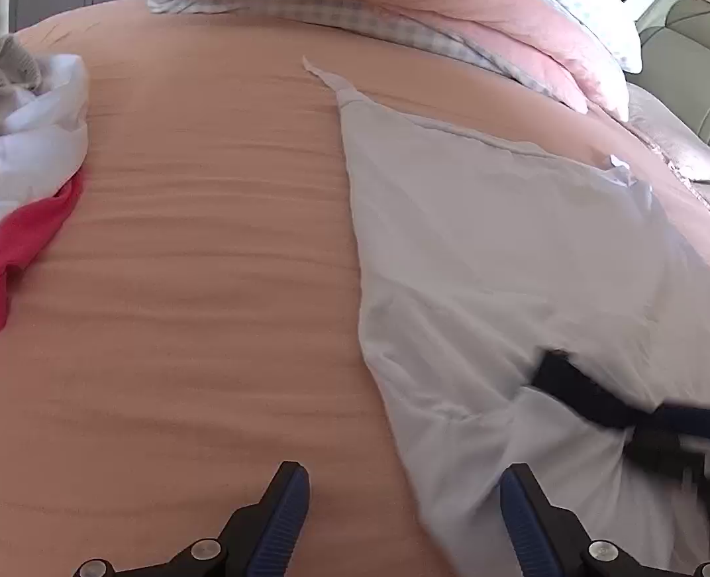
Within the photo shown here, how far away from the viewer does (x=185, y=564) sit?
0.207 feet

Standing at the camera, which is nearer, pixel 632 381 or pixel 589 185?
pixel 632 381

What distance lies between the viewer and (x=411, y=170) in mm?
268

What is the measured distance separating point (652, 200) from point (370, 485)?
18.22 inches

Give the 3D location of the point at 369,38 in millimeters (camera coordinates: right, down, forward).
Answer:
(10, -398, 560)

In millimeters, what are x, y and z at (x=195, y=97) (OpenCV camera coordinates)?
(-136, -165, 301)

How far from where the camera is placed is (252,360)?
0.490ft

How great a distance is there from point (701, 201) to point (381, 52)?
61.1cm

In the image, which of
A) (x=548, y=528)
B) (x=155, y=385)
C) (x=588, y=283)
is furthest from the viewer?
(x=588, y=283)

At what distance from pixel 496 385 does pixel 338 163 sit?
6.74 inches

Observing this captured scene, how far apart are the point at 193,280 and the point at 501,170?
247 millimetres

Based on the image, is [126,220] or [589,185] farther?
[589,185]

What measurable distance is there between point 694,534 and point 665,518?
2.2cm

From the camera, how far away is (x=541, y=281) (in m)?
0.219

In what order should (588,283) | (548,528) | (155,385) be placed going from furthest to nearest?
(588,283) → (155,385) → (548,528)

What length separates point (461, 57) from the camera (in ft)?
1.956

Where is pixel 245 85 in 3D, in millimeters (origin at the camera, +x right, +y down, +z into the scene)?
(-103, -188, 332)

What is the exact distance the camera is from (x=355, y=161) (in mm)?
261

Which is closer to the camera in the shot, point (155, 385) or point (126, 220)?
point (155, 385)

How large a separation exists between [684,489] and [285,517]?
17.7 centimetres

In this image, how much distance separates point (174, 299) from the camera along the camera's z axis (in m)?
0.161

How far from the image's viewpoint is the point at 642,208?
35.5 cm

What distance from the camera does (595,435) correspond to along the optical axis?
14.6 centimetres
